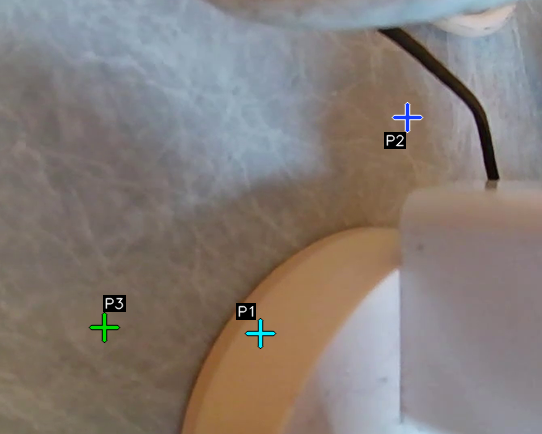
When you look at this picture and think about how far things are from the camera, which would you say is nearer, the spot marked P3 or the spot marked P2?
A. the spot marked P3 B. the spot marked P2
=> A. the spot marked P3
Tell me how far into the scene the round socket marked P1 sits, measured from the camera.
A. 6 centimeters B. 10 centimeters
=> B. 10 centimeters
